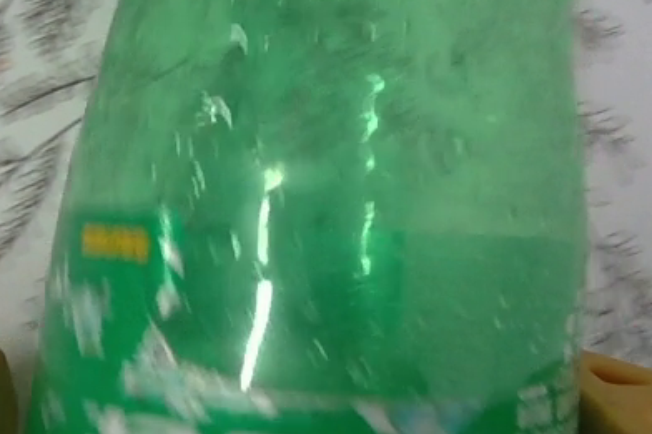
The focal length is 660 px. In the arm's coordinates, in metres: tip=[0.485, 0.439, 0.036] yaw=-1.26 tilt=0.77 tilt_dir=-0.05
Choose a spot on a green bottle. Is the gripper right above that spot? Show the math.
Green bottle: pixel (341, 125)
Spot straight below the gripper: (263, 378)
Error right in the image ≈ -0.001 m
Error up in the image ≈ 0.029 m
Image right, in the arm's axes = (cos(yaw), sin(yaw)) = (cos(-1.26), sin(-1.26)) = (0.306, -0.952)
Image up, in the arm's axes = (-sin(yaw), cos(yaw)) = (0.952, 0.306)
Move = error right × image right + error up × image up = -0.001 × (0.306, -0.952) + 0.029 × (0.952, 0.306) = (0.027, 0.010) m
Target = tip + move = (0.485, 0.439) + (0.027, 0.010) = (0.512, 0.449) m
Distance to move = √(0.027² + 0.010²) = 0.029 m
Lined up (within 0.02 m)? 0.029 ≥ 0.02, so no
